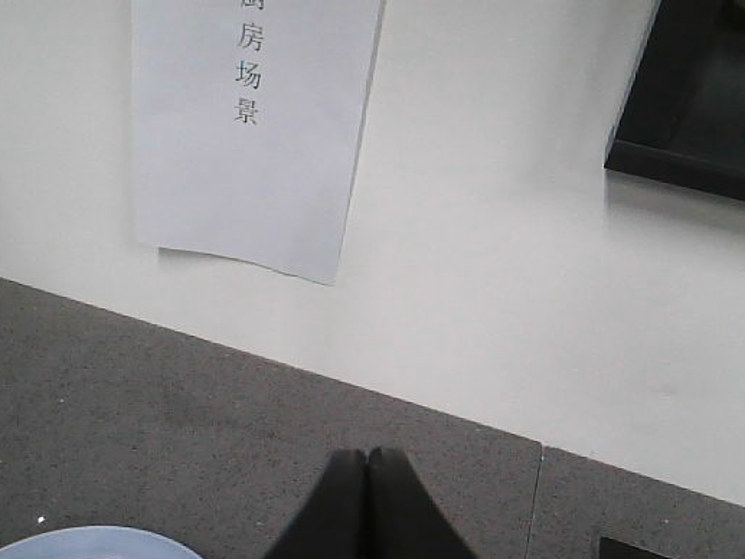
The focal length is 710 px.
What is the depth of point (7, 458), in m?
0.625
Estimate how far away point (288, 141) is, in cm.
64.9
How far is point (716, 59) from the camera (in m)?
0.478
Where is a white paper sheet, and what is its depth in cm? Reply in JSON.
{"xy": [250, 87], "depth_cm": 63.3}
